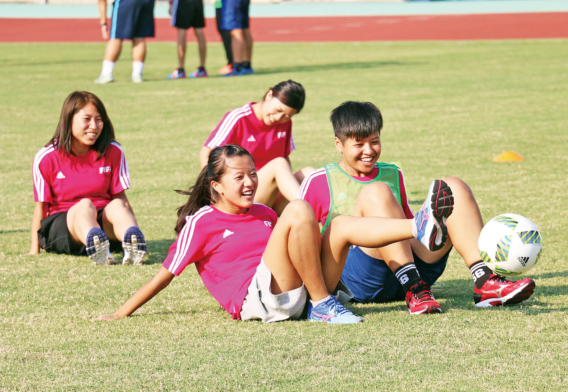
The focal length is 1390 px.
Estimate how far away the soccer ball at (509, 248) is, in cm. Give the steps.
Edge pixels: (477, 244), (542, 244)
Real size ≈ 29.1 cm
Size in pixels = 542 - 477 = 65 px
Depth = focal length · real size / size in pixels = 1390 · 29.1 / 65 = 622.3 cm
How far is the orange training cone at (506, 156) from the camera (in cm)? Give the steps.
Edge pixels: (492, 159), (523, 158)
Real size ≈ 32.9 cm
Size in pixels = √((523 - 492)² + (159 - 158)²) = 31 px
Depth = focal length · real size / size in pixels = 1390 · 32.9 / 31 = 1475.2 cm
